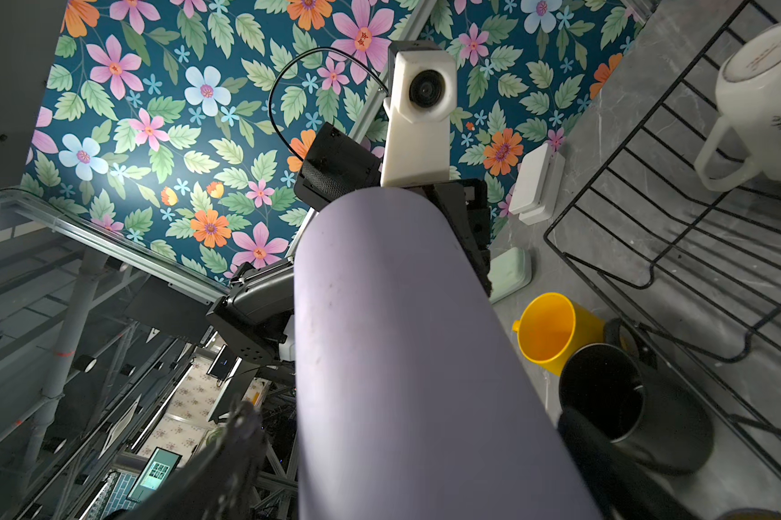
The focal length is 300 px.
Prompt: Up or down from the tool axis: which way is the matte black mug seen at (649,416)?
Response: Down.

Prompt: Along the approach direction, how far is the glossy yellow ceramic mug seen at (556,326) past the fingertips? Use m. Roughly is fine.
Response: 0.24 m.

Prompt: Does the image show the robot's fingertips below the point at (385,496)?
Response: No.

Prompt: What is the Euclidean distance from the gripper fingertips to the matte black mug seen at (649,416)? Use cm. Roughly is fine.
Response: 25 cm.

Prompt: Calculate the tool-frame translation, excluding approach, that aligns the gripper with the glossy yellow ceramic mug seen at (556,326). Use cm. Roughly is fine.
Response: Right: 19 cm and down: 17 cm.

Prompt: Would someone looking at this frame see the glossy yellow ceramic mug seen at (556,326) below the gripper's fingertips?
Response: No.

